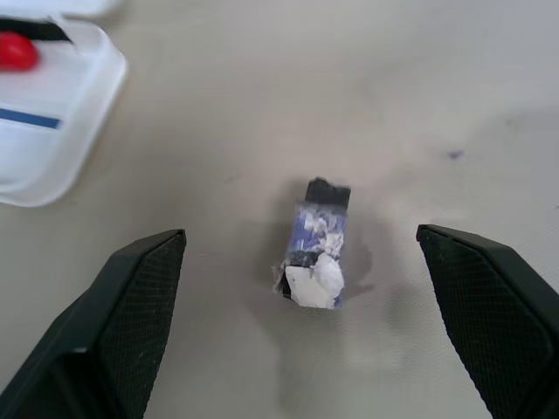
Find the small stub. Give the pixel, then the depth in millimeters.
<316, 243>, 112 millimetres
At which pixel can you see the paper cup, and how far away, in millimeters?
I don't see a paper cup.
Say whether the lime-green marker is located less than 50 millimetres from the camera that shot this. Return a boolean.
I can't answer that: there isn't a lime-green marker in the photo.
